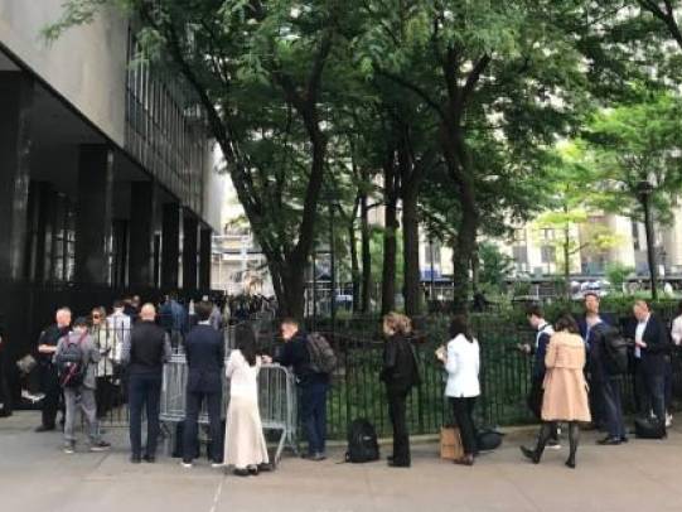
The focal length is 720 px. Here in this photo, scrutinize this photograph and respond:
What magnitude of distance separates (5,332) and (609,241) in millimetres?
39066

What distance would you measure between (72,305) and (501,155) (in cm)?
1504

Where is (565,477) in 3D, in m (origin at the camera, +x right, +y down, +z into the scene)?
(2.47, 2.44, 7.83)

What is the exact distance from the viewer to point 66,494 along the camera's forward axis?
7390 millimetres

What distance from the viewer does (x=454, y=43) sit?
12.0 metres

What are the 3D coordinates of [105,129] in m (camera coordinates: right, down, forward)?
(-6.45, -3.47, 20.06)

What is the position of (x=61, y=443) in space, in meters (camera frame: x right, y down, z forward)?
(-3.87, 2.60, 10.17)

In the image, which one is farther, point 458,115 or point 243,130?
point 243,130

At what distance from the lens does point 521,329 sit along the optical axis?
441 inches

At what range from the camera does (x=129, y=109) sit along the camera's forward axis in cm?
2272

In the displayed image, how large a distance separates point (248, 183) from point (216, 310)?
3.35 meters

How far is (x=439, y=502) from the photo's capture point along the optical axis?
697 centimetres

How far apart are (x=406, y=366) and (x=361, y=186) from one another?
49.0 ft

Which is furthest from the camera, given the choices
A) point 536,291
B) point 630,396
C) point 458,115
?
point 536,291

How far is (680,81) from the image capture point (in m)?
16.5

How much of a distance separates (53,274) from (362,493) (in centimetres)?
2660

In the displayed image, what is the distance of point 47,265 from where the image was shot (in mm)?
30198

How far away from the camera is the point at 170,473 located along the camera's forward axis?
8314 millimetres

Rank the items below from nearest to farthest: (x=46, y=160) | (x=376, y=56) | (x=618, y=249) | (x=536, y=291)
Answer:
(x=376, y=56)
(x=46, y=160)
(x=536, y=291)
(x=618, y=249)

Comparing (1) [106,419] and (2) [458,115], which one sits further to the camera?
(2) [458,115]

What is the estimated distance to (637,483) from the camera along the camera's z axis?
294 inches

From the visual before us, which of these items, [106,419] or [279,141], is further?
[279,141]

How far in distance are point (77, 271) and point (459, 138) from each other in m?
11.4
